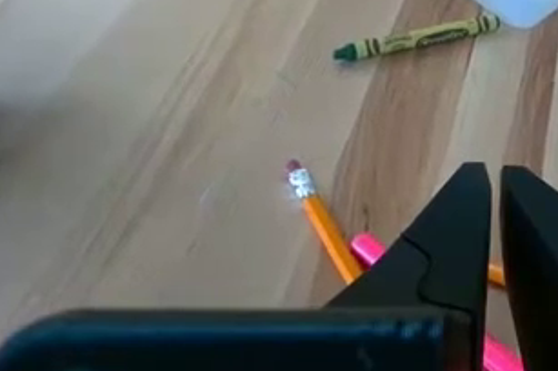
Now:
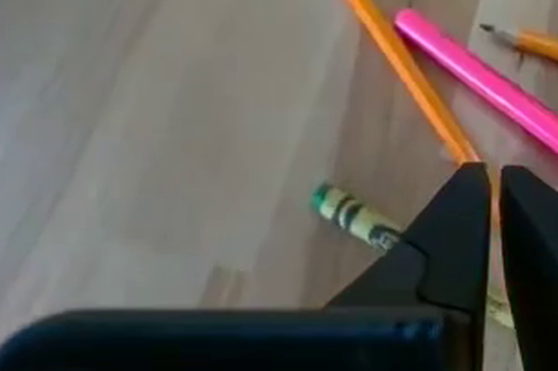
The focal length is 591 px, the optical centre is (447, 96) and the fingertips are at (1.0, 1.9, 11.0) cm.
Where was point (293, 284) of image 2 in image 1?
out of view
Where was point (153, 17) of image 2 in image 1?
[133, 235]
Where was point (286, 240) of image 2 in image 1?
out of view
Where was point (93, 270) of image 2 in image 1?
out of view
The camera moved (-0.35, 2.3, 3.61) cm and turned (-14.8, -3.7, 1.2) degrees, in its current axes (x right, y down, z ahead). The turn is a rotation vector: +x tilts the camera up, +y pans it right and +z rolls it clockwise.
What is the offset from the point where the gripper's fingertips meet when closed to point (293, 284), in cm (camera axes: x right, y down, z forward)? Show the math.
Same point in image 1: out of view, so can't triangulate
Depth ≈ 16.9 cm
Right of the camera = (x − centre x) × depth ÷ focal length = (293 − 447) × 16.9 ÷ 591 = -4.4 cm
Down from the camera = (y − centre y) × depth ÷ focal length = (284 − 96) × 16.9 ÷ 591 = 5.4 cm
Offset = (right, down, depth) − fingertips = (-4.4, 5.4, 16.9) − (1.0, 1.9, 11.0) = (-5.4, 3.5, 5.9) cm
Between the fingers? no
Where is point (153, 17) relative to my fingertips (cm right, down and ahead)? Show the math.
Same point in image 1: (133, 235)
Lens distortion: small
With the camera's turn undone = (133, 235) rotated by (14.8, 3.7, -1.2) degrees = (189, 84)
Parallax in y = 84 − 17 = 67 px
Pixels from centre = 84 − 96 = -12 px
Depth = (focal length × move down − pixels from centre × move ahead) ÷ parallax = (591 × 2.3 − (-12) × 3.61) ÷ 67 = (1359.3 − (-43.32)) ÷ 67 = 1402.62 ÷ 67 = 20.9 cm
Right of the camera = (x − centre x) × depth ÷ focal length = (153 − 447) × 20.9 ÷ 591 = -10.4 cm
Down from the camera = (y − centre y) × depth ÷ focal length = (17 − 96) × 20.9 ÷ 591 = -2.8 cm
Offset = (right, down, depth) − fingertips = (-10.4, -2.8, 20.9) − (1.0, 1.9, 11.0) = (-11.4, -4.7, 9.9) cm
Between the fingers? no
